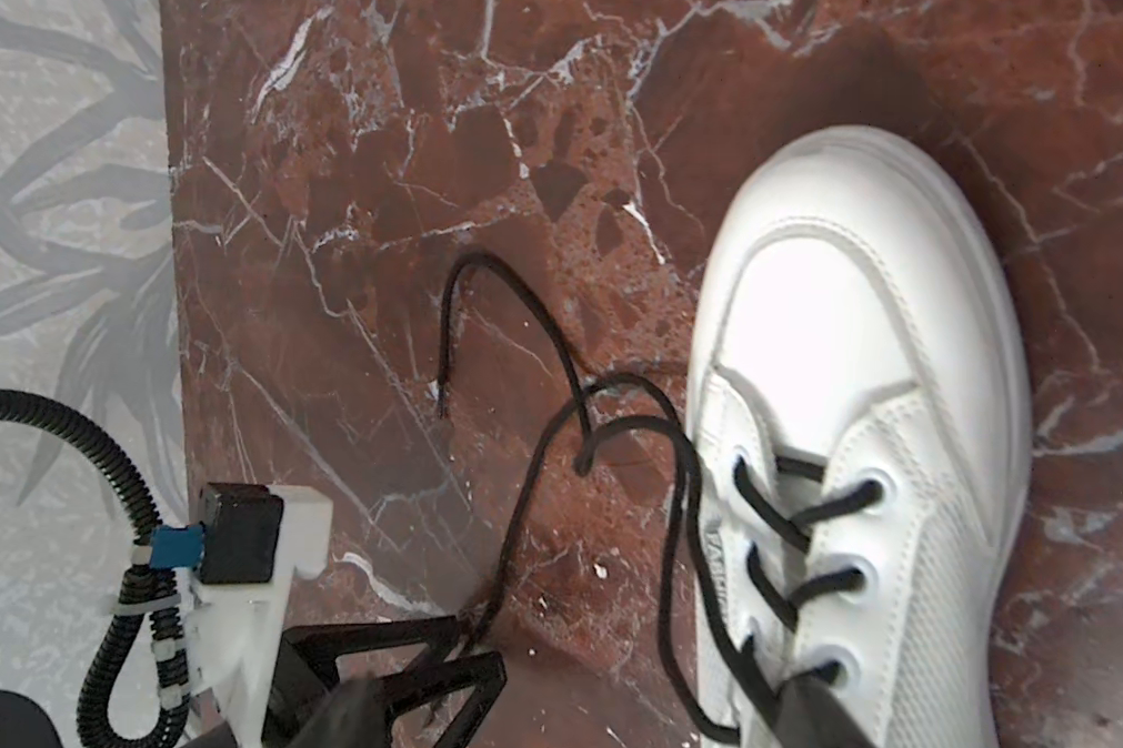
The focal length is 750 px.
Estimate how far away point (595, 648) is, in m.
0.313
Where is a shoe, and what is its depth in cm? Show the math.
Position in the image: (860, 371)
Edges: (689, 538), (1014, 535)
Apparent span = √((1014 - 689)² + (538 - 535)²) = 325 px
Physical span ≈ 7.9 cm
Depth = focal length · physical span / apparent span = 750 · 7.9 / 325 = 18.2 cm
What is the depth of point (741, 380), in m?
0.200
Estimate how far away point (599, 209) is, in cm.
29.6
